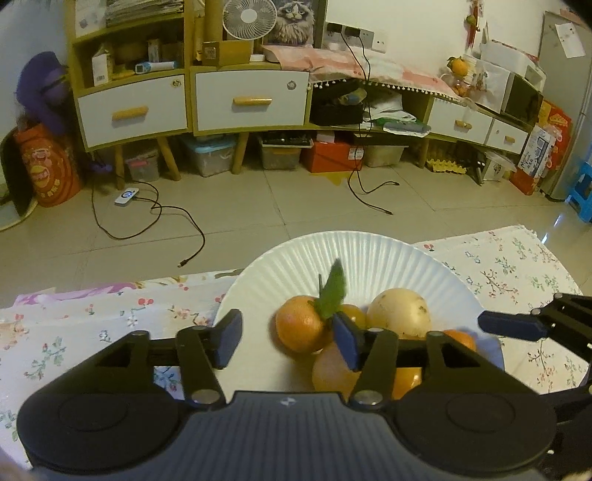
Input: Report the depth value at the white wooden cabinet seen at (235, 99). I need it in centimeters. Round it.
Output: The depth is 76 centimetres.
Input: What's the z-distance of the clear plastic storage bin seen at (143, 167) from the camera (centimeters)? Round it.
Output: It's 87 centimetres away.
